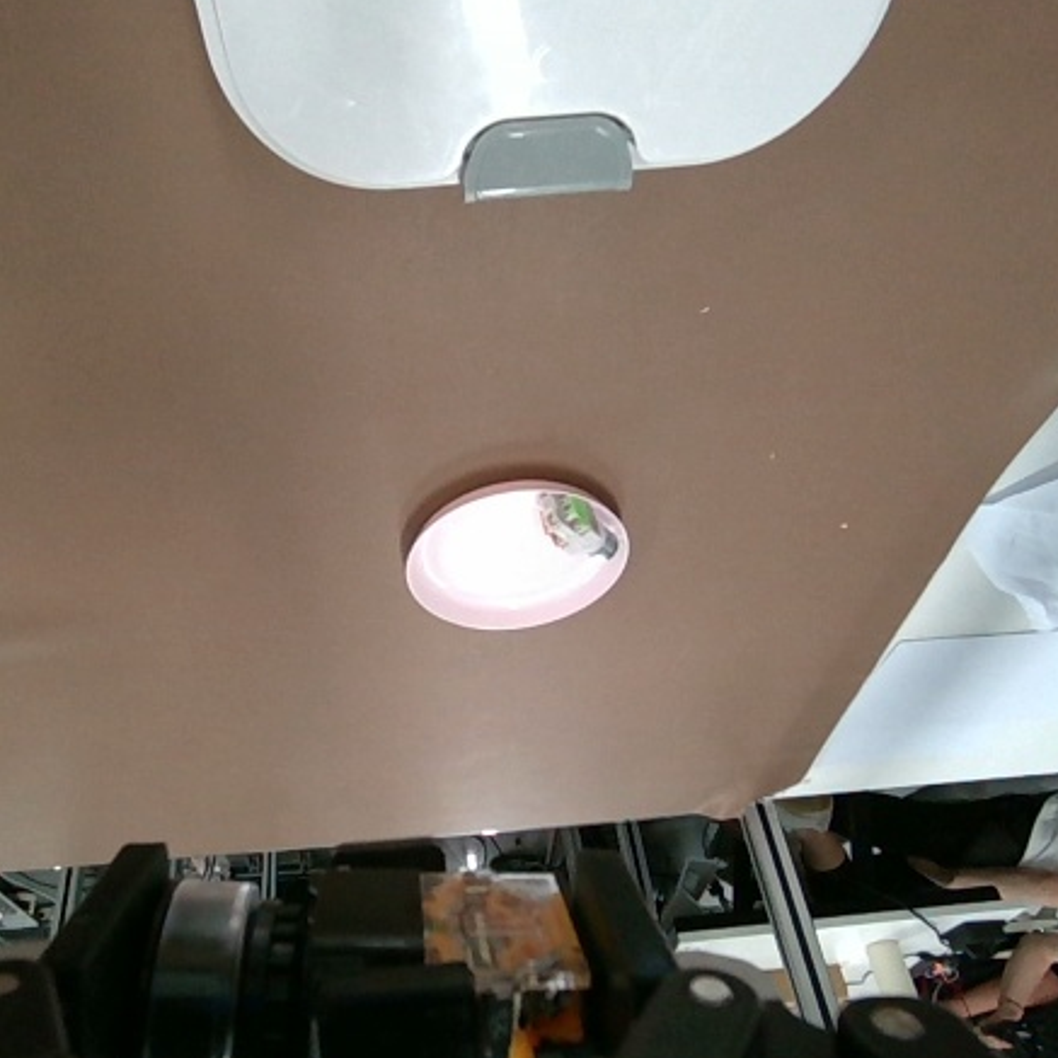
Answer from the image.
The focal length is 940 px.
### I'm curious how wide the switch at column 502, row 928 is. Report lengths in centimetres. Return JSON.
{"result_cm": 2.3}

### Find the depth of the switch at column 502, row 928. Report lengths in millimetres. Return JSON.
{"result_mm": 140}

